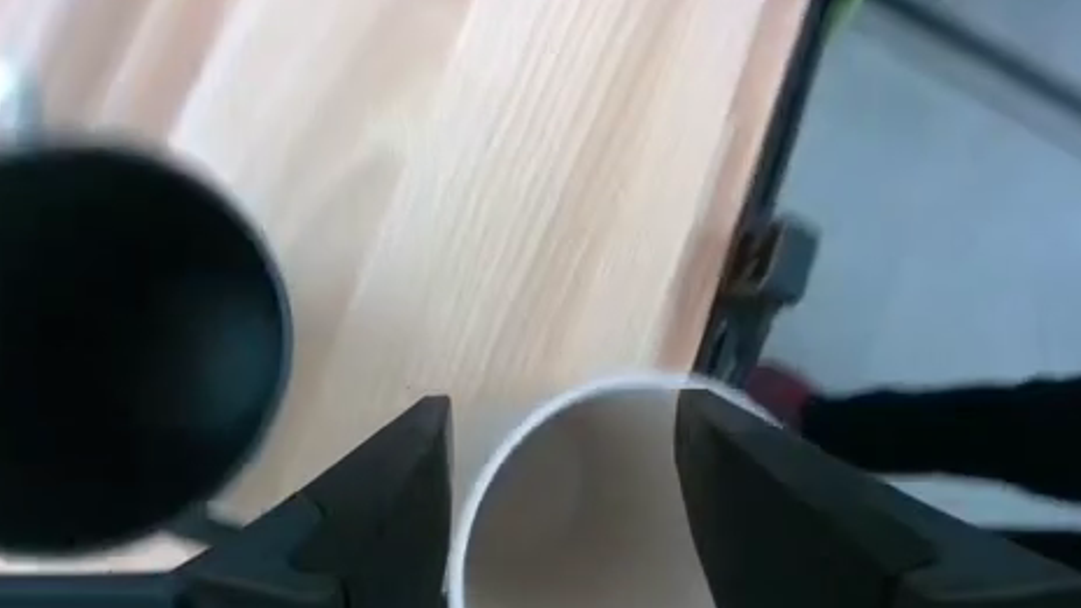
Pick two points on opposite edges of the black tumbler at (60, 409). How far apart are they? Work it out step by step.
Actual size ≈ 7.3 cm
Opposite edges: (60, 145), (60, 553)
Size in the image = 553 - 145 = 408 px
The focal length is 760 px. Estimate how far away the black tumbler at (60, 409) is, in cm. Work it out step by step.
Depth = focal length * actual size / size in the image = 760 * 7.3 / 408 = 13.6 cm
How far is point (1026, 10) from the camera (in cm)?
160.3
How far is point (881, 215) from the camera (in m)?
1.478
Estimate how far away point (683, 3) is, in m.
0.314
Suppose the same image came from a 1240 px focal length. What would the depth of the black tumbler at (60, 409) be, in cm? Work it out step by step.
Depth = focal length * actual size / size in the image = 1240 * 7.3 / 408 = 22.2 cm
